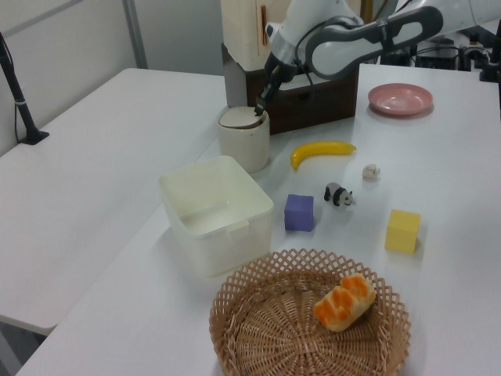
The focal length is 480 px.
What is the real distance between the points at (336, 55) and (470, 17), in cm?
24.5
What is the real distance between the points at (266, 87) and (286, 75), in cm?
5.6
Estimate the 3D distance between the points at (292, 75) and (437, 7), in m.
0.352
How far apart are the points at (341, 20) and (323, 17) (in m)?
0.040
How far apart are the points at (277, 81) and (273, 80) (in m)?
0.009
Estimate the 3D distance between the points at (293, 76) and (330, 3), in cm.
19.5
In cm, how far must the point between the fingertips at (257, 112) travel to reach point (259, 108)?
2.7
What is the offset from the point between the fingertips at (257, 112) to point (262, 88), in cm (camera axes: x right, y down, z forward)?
1.0, -4.6, -6.7
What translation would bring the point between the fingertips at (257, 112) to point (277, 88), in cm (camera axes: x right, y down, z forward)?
4.5, -4.2, -8.5
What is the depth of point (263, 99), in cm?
112.1
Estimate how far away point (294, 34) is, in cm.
101.6
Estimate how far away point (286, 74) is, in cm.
109.0
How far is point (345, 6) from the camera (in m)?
0.977
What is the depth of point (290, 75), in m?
1.099
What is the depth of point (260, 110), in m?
1.198
